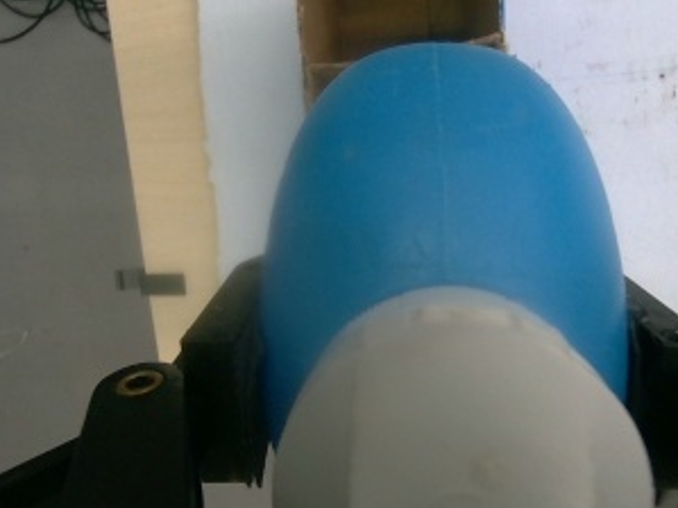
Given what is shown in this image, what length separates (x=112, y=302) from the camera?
1.184 metres

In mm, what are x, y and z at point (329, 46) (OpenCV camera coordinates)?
(-6, -139, 330)

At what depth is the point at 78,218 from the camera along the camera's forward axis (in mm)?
1166

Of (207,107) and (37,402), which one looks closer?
(207,107)

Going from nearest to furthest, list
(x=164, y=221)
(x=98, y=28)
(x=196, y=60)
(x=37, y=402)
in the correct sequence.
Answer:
(x=196, y=60), (x=164, y=221), (x=98, y=28), (x=37, y=402)

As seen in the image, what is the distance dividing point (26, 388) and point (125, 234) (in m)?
0.489

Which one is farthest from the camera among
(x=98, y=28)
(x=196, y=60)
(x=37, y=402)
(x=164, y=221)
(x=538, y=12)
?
(x=37, y=402)

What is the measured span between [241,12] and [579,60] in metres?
0.276

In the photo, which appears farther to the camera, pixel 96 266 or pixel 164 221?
pixel 96 266

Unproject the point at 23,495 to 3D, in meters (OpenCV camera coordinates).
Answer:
(-0.041, 0.032, 0.067)

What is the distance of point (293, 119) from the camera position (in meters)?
0.422

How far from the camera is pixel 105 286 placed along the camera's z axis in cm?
118.0

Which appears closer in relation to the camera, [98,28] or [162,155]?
[162,155]

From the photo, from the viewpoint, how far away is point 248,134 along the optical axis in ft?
1.414

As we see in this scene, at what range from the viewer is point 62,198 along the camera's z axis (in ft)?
3.821

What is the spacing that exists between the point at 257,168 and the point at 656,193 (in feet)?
1.087

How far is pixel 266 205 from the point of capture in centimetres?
43.9

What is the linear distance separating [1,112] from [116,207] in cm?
33.8

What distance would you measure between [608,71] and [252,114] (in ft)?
0.953

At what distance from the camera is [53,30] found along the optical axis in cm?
110.4

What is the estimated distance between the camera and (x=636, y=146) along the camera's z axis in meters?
0.375

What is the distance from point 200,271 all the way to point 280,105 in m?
0.169

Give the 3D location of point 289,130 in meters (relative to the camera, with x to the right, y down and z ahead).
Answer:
(-0.042, -0.106, 0.424)
